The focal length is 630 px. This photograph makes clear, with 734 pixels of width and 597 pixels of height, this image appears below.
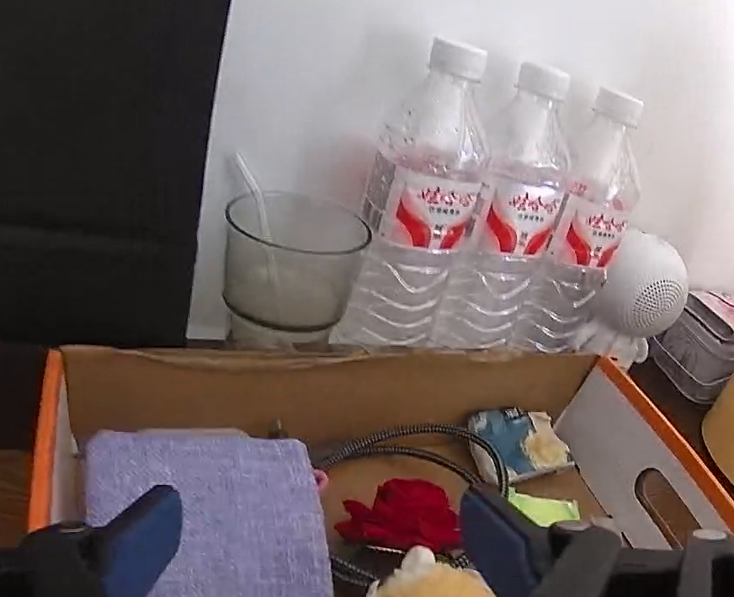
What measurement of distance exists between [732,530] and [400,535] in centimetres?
18.4

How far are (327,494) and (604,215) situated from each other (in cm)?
25.7

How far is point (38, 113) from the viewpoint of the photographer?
0.730 feet

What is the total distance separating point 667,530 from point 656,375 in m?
0.25

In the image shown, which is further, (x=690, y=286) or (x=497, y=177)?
(x=690, y=286)

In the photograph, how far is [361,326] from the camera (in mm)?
404

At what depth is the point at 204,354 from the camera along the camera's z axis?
0.970ft

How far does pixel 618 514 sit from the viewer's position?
1.163ft

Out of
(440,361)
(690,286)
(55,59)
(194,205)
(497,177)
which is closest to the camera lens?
(55,59)

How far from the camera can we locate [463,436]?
359 millimetres

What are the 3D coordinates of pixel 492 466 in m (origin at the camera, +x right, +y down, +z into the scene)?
(0.074, 0.097, 0.354)

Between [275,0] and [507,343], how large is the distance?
279 mm

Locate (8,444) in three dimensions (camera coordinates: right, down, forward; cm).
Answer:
(-19.0, 7.6, 28.9)

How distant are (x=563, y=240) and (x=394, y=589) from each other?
0.27 metres

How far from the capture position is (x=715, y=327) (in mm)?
506

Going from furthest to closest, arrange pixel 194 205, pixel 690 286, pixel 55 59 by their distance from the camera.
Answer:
pixel 690 286 → pixel 194 205 → pixel 55 59

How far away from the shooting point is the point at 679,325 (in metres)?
0.54

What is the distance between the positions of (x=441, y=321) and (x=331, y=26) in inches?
7.95

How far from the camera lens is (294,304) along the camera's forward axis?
35.0cm

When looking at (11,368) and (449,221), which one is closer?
(11,368)

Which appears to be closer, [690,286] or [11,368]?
[11,368]

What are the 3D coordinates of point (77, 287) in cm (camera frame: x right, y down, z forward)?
(-13.2, -0.6, 26.5)

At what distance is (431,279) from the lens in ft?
1.28
